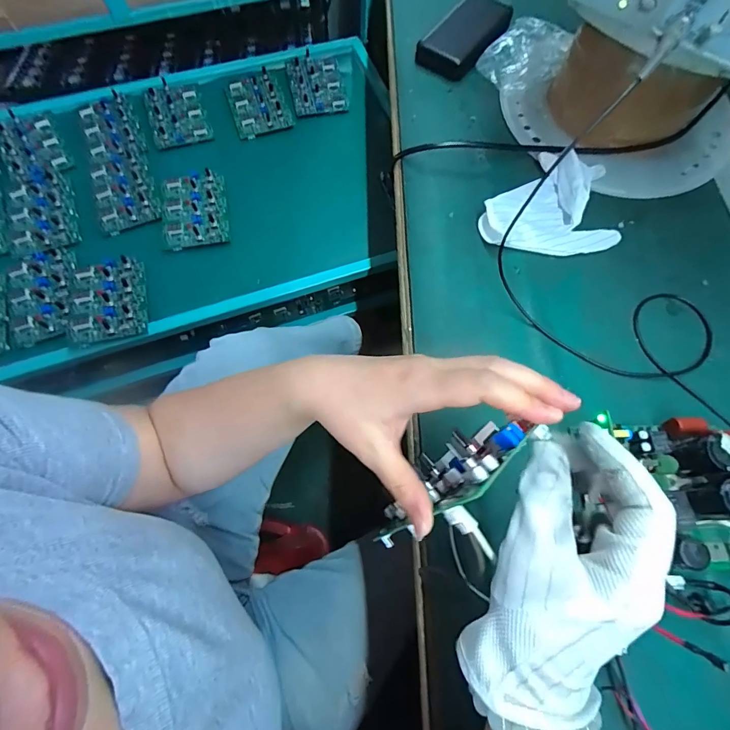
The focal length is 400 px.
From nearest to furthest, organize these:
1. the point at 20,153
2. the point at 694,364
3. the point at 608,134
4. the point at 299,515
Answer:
1. the point at 694,364
2. the point at 608,134
3. the point at 20,153
4. the point at 299,515

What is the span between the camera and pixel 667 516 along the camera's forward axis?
0.611 feet

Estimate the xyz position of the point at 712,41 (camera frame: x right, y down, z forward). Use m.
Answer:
(0.265, -0.247, 0.307)

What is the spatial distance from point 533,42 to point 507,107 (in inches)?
4.62

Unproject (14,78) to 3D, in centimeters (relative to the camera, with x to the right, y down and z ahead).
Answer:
(-84.0, -68.8, 96.6)

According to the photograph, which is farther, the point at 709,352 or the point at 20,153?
the point at 20,153

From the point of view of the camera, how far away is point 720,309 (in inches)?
16.83

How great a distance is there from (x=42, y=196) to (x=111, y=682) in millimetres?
747

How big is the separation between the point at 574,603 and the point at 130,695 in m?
0.236

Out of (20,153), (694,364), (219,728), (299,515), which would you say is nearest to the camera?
(219,728)

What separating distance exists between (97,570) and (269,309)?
0.542m

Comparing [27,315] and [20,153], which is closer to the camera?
[27,315]

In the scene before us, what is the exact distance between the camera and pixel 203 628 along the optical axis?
268 mm

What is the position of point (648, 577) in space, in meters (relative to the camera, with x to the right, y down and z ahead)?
(0.129, 0.096, 0.183)

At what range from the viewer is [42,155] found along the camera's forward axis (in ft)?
2.324

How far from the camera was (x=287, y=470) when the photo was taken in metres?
1.085

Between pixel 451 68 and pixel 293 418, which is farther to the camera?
pixel 451 68

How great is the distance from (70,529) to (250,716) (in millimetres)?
159

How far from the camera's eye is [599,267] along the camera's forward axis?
1.448 ft

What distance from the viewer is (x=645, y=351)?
0.409 meters

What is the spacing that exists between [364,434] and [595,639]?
149 mm

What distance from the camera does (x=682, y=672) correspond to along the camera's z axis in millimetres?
321

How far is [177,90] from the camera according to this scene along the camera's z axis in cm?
76.9
